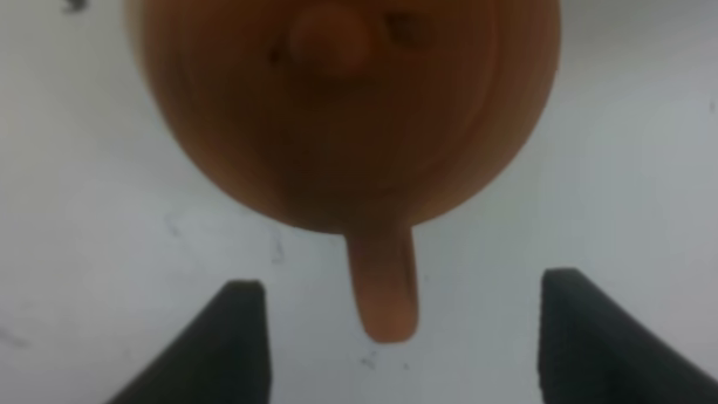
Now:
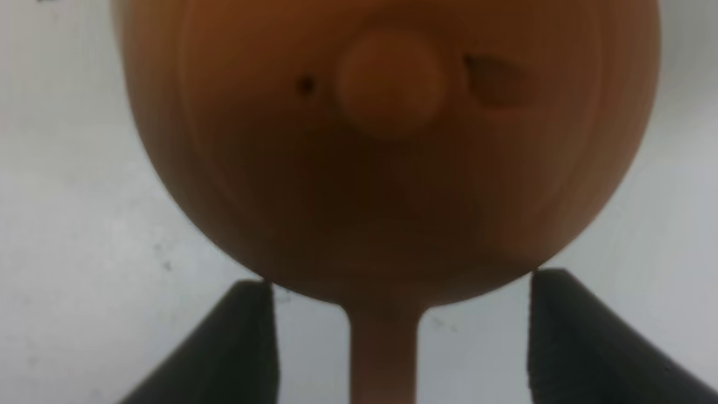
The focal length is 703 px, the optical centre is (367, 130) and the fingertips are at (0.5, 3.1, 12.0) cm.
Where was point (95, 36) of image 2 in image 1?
[113, 41]
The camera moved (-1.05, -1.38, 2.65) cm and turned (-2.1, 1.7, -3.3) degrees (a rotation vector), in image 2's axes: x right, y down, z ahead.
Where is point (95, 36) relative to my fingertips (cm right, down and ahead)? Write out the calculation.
Match in image 1: (113, 41)
Lens distortion: small
Corrected for the turn = (113, 41) rotated by (2.1, -1.7, 3.3) degrees = (94, -2)
Disparity in y = -2 - 36 = -38 px
Pixels from centre = -2 - 130 = -132 px
Depth = (focal length × move down - pixels from centre × move ahead) / disparity = (703 × (-1.38) - (-132) × 2.65) / (-38) = (-970.14 - (-349.8)) / (-38) = -620.34 / (-38) = 16.3 cm
Right of the camera = (x - centre x) × depth / focal length = (95 - 367) × 16.3 / 703 = -6.3 cm
Down from the camera = (y - centre y) × depth / focal length = (36 - 130) × 16.3 / 703 = -2.2 cm
From the fingertips = (right, down, depth) - fingertips = (-6.3, -2.2, 16.3) - (0.5, 3.1, 12.0) = (-6.8, -5.3, 4.3) cm
Between the fingers? no
